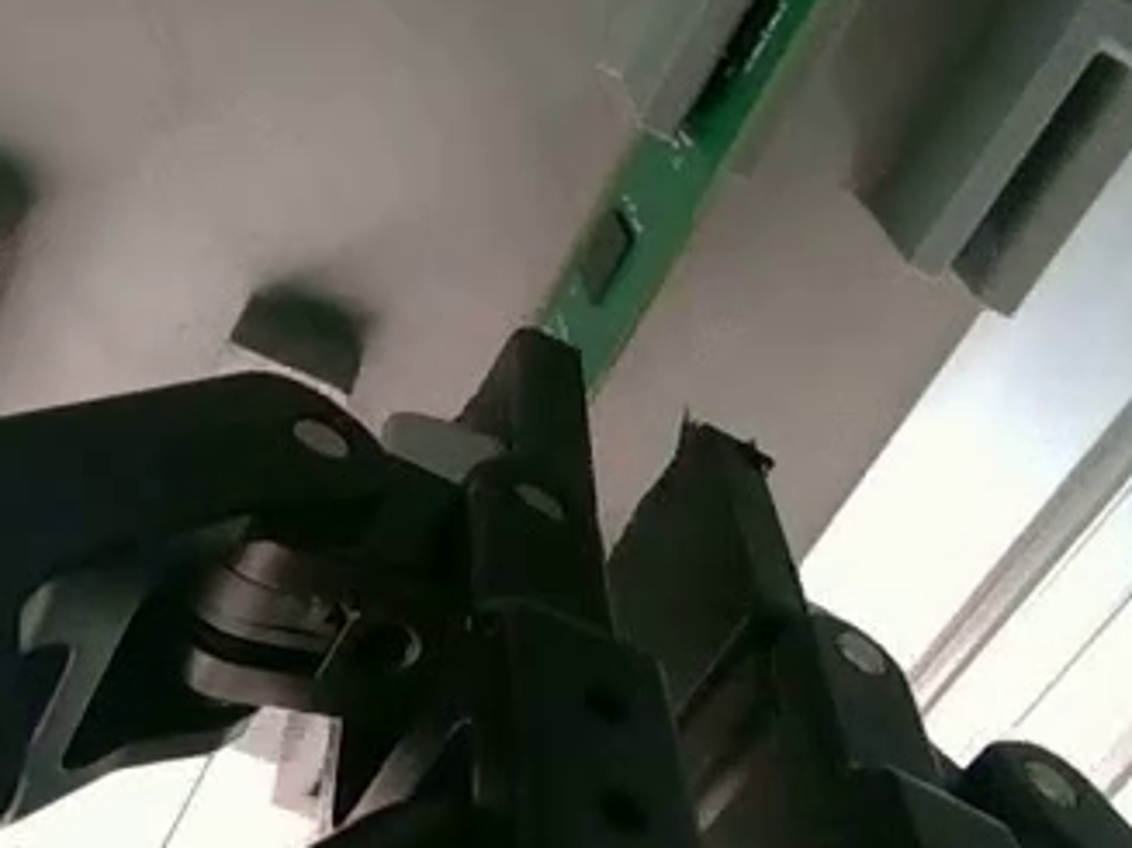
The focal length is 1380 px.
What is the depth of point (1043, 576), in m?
0.22
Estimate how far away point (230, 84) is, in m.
0.17
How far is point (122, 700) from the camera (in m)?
0.10
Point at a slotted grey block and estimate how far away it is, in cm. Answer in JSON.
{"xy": [1074, 67], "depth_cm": 14.7}
